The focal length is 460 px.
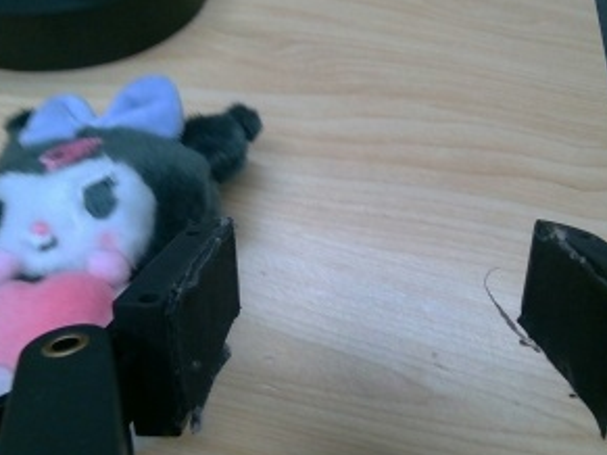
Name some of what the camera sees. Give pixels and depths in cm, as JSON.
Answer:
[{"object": "plush toy", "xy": [78, 234], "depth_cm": 12.2}]

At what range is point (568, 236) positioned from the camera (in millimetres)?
83

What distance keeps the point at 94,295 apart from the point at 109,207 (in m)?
0.02

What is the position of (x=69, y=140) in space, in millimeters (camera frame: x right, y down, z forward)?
(-70, -26, 144)

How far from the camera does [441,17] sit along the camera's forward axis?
25.8 centimetres

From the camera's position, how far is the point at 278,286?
16.6cm

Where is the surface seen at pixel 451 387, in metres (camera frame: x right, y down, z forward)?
(0.050, 0.054, 0.148)

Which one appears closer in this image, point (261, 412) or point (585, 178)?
point (261, 412)

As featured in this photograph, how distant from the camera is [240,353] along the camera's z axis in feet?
0.50

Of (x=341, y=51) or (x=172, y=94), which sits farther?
(x=341, y=51)

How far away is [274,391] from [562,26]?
26.6 cm

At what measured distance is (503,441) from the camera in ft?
0.46

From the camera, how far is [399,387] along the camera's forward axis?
0.15m

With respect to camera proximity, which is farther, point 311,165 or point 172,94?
point 311,165

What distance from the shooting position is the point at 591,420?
0.14 meters

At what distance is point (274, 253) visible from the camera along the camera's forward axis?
6.82 inches

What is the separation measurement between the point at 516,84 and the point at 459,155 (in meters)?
0.07

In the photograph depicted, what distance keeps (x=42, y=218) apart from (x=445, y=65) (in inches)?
7.84
